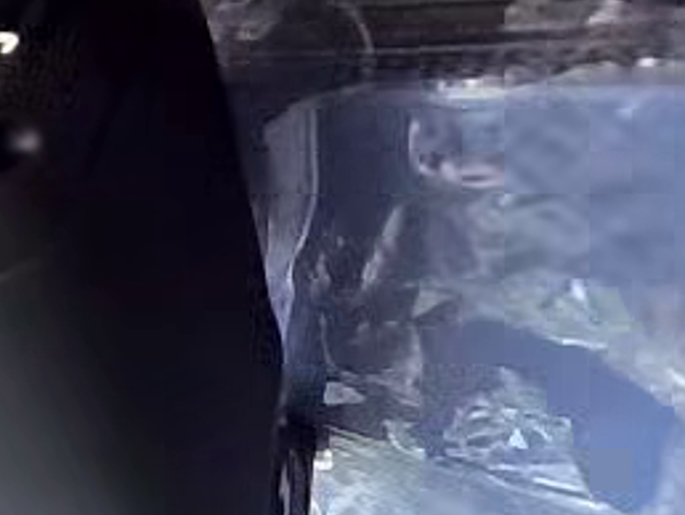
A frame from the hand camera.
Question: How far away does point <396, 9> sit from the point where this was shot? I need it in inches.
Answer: The camera is 3.4 in from point <396, 9>.

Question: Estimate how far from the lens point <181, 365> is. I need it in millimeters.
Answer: Looks like 67 mm.

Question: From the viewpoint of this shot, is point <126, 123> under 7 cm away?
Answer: Yes.

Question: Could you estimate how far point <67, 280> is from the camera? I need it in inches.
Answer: Around 2.1 in.

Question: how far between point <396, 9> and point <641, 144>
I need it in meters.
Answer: My estimate is 0.030 m.

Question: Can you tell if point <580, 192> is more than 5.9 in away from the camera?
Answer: No.

